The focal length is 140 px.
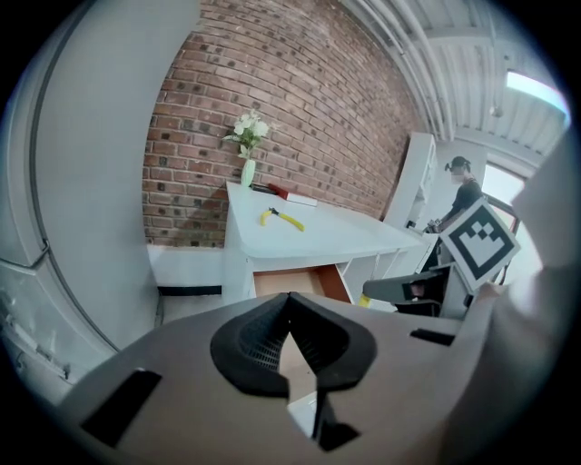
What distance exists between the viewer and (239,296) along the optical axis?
29.4 cm

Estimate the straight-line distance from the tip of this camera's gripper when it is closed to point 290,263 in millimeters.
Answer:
172

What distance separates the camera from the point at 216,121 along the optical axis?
466 millimetres

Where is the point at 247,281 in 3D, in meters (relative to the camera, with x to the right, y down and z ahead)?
(-0.084, 0.100, 0.254)

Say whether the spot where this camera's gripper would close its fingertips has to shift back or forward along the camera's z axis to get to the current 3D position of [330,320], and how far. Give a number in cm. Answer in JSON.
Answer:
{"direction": "back", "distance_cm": 4.3}

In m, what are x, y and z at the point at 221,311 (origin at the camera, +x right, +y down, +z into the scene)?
(-0.044, 0.052, 0.075)

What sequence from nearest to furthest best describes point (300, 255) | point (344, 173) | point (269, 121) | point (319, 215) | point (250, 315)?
point (250, 315), point (300, 255), point (319, 215), point (269, 121), point (344, 173)

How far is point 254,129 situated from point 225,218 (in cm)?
45.9

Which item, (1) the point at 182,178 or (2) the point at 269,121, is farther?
(2) the point at 269,121

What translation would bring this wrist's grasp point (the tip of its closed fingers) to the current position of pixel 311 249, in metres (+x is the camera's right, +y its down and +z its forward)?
(0.025, -0.026, 0.095)

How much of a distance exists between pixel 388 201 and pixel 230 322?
6.489ft

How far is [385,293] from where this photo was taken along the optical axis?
138mm

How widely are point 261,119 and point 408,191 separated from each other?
166.8cm

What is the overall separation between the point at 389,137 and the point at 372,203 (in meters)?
0.73

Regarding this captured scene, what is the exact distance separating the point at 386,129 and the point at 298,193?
1276mm

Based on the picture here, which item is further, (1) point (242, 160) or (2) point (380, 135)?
(2) point (380, 135)

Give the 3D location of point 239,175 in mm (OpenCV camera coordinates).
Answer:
(-253, -278, 633)

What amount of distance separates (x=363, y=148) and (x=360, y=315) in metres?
1.26

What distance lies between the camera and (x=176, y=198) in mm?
529

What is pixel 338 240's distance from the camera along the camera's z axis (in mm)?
280

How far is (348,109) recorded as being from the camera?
719mm

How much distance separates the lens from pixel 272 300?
9.6 cm

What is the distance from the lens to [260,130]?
505mm

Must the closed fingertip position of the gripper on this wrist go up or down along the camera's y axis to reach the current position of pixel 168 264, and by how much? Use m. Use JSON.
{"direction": "down", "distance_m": 0.133}

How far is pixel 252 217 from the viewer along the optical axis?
25.4 cm

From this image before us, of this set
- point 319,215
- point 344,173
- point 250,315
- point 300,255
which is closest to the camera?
point 250,315

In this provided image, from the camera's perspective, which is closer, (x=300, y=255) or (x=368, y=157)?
(x=300, y=255)
